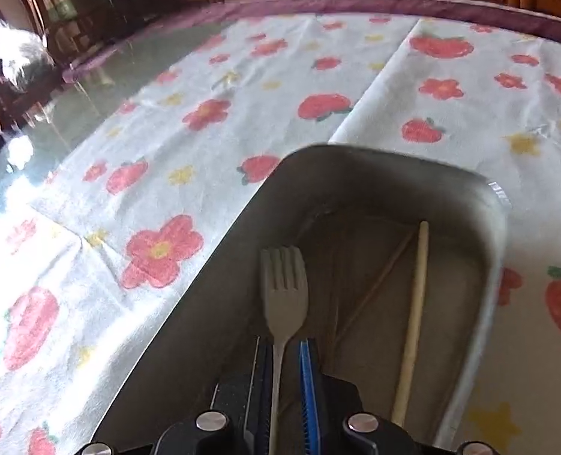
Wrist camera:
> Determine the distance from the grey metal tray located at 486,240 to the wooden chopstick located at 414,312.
5.4 centimeters.
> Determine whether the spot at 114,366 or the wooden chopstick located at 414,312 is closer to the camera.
The wooden chopstick located at 414,312.
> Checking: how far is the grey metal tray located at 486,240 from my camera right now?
17.1 centimeters.
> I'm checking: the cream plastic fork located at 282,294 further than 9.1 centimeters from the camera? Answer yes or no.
Yes.
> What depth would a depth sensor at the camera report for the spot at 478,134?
26.2 centimeters.
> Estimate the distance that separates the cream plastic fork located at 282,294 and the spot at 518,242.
14.6 centimeters.
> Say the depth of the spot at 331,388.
9.4 centimeters.
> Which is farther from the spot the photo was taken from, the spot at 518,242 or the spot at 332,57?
The spot at 332,57.
